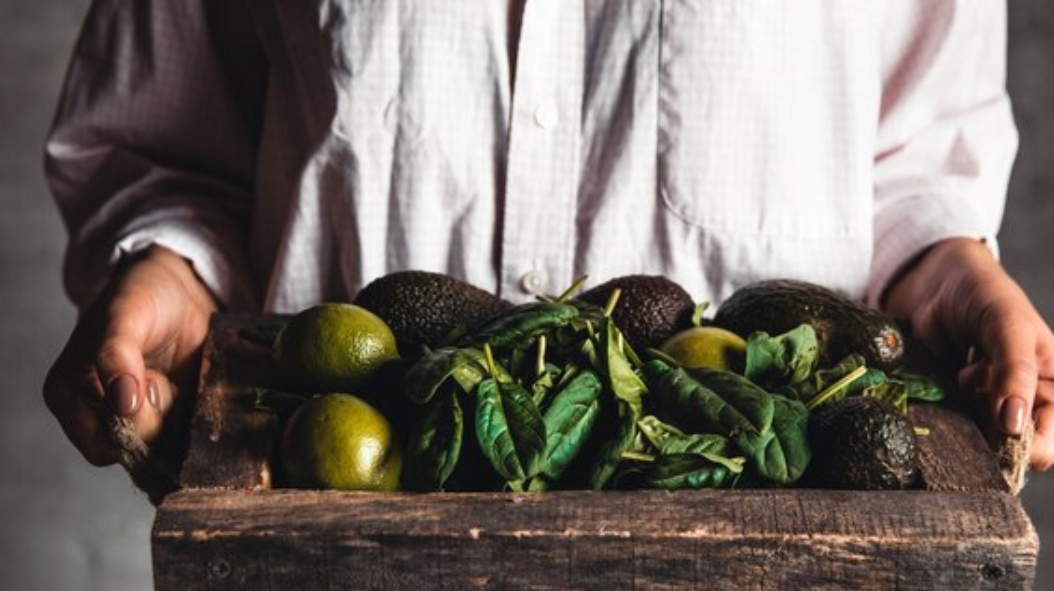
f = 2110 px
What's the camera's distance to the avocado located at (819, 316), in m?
1.100 m
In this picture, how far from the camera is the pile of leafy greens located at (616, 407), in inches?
39.8 in
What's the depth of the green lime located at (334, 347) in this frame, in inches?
40.4 in
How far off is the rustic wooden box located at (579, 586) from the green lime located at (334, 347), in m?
0.179 m
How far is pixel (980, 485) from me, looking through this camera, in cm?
100.1 cm
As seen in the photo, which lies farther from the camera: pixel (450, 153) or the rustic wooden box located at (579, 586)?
pixel (450, 153)
